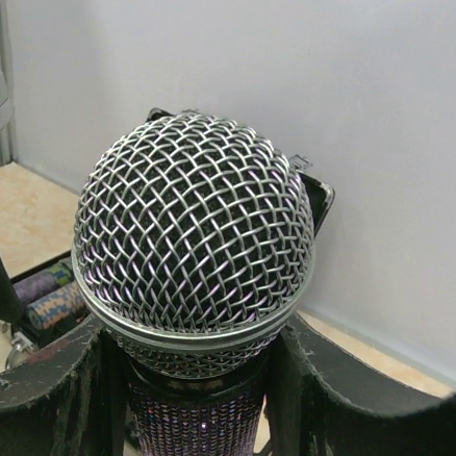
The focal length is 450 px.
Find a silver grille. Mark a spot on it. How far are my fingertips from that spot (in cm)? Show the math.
Where the fingertips would meet: at (200, 301), depth ~ 14.9 cm
Silver grille: at (192, 256), depth ~ 8.3 cm
Forward = object depth - fingertip depth = 8.3 - 14.9 = -6.6 cm
Right of the fingertips ~ 0.0 cm
Down from the fingertips ~ -1.7 cm
Total distance = sqrt(forward**2 + right**2 + down**2) = sqrt((-6.6)**2 + 0.0**2 + (-1.7)**2) = 6.8 cm
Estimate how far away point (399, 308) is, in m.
0.650
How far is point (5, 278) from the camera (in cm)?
30.7
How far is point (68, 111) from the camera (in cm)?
82.1
